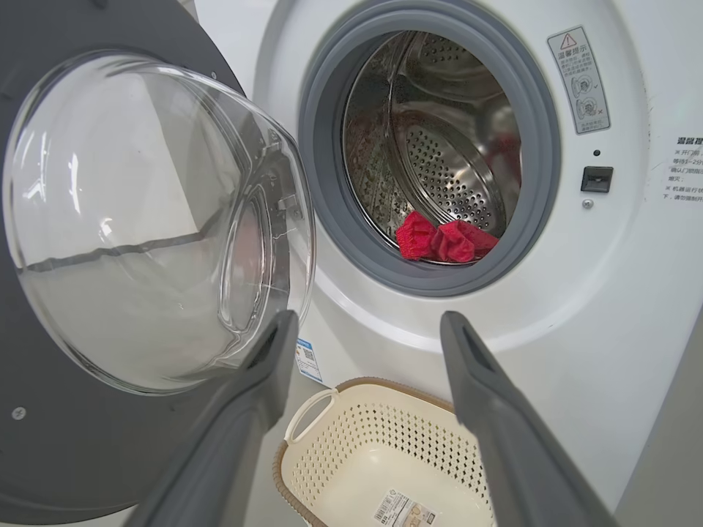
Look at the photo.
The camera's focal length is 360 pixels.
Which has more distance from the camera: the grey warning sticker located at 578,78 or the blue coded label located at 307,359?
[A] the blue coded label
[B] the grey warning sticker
A
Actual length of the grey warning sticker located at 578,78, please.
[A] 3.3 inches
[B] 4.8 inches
A
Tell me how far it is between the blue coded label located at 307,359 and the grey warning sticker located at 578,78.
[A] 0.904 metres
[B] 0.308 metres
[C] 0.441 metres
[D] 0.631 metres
D
